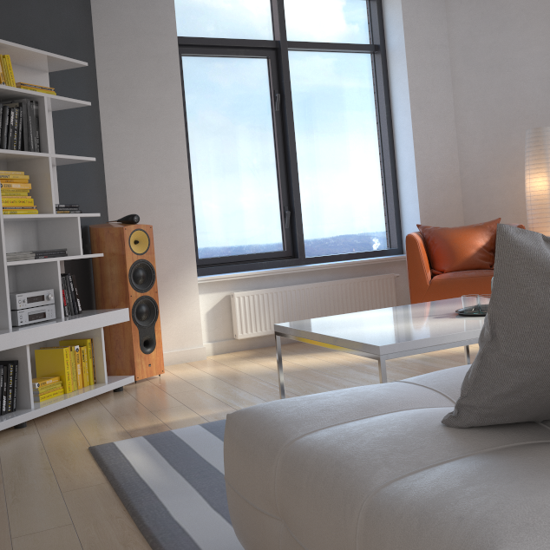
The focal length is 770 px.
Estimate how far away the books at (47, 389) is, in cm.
426.5
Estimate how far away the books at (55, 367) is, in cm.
439.2
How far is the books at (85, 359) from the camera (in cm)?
459.1
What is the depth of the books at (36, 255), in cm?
445.0
